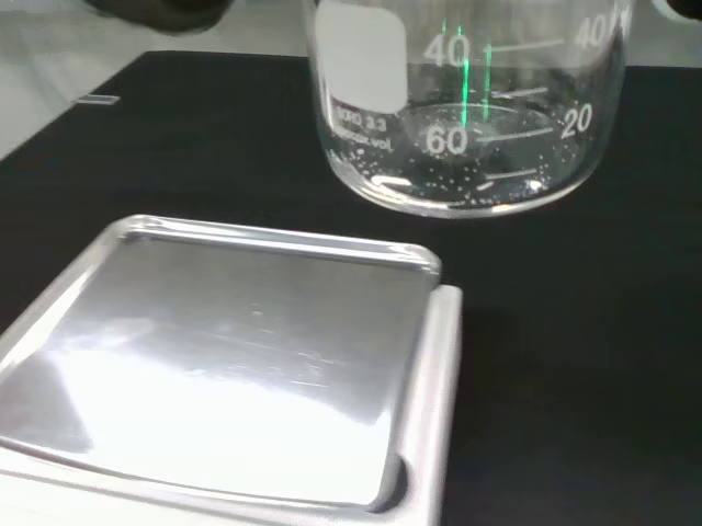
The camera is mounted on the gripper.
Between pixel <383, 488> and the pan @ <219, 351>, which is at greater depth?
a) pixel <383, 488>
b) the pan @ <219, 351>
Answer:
b) the pan @ <219, 351>
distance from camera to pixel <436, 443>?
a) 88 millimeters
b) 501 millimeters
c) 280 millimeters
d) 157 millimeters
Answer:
c) 280 millimeters
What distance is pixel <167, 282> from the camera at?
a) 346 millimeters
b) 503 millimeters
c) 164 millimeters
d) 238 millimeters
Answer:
a) 346 millimeters
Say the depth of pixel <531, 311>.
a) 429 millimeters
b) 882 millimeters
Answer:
a) 429 millimeters
